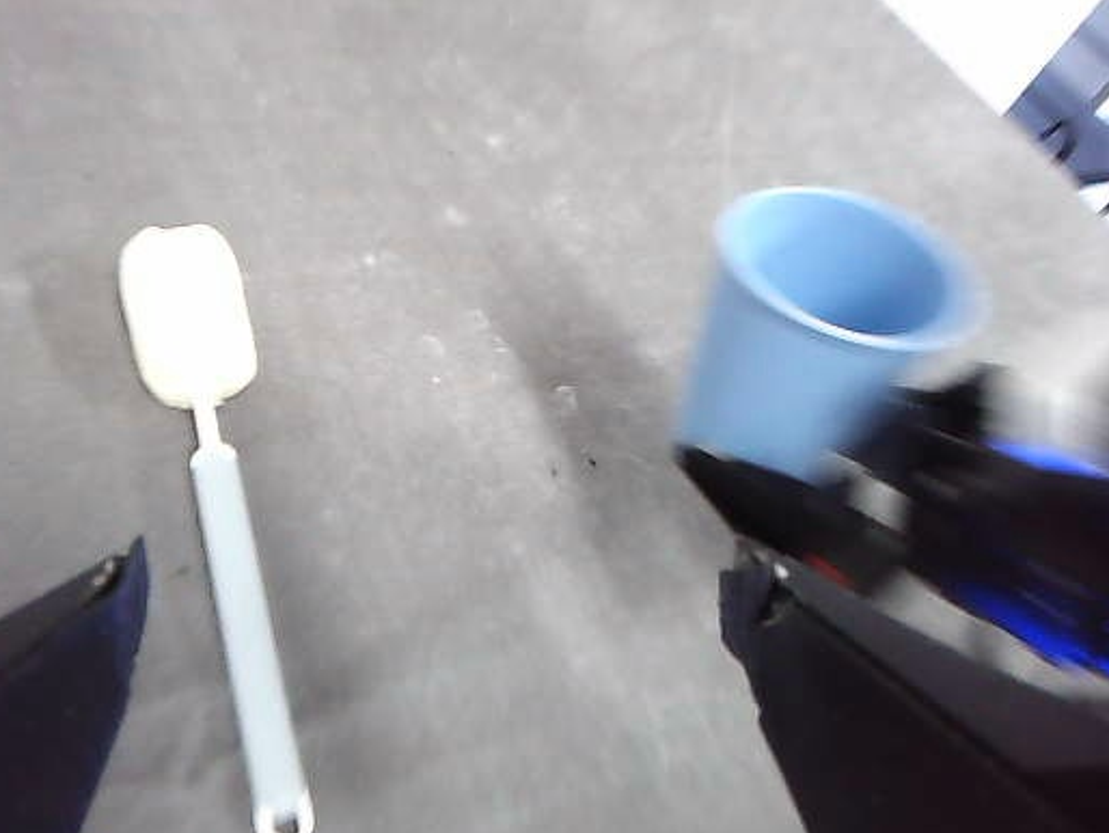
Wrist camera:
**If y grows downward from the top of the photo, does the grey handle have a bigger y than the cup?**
yes

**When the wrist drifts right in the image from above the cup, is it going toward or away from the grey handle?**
away from

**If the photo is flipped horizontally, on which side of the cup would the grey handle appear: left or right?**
right

